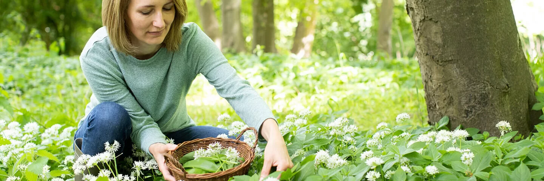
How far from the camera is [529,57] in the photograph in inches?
128

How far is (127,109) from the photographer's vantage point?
2.16 m

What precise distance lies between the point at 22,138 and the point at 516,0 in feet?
15.9

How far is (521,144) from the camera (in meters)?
1.90

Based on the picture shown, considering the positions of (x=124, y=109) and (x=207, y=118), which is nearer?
(x=124, y=109)

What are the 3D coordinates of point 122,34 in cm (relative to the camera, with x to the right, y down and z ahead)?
(-74, -28, 207)

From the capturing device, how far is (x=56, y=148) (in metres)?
2.73

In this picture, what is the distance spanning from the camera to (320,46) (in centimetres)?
2070

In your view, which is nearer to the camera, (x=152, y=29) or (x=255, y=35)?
(x=152, y=29)

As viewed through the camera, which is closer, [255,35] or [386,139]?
[386,139]

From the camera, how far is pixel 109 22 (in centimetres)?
207

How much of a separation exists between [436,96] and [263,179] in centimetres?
149

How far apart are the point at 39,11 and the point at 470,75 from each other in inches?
665

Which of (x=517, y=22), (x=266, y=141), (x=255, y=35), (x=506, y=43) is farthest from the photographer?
(x=255, y=35)

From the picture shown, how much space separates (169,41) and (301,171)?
1039 mm

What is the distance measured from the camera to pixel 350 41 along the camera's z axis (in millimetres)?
20734

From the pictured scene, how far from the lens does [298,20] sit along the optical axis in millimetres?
14133

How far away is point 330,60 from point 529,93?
4.19 metres

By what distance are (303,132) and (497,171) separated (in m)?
1.07

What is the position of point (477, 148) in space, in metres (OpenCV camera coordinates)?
(0.86, 0.24, 1.75)

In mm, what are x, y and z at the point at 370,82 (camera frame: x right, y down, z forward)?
(1236, -107, 5270)

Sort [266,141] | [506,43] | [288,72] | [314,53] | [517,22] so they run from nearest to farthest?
[266,141]
[506,43]
[517,22]
[288,72]
[314,53]

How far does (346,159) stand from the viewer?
1950mm
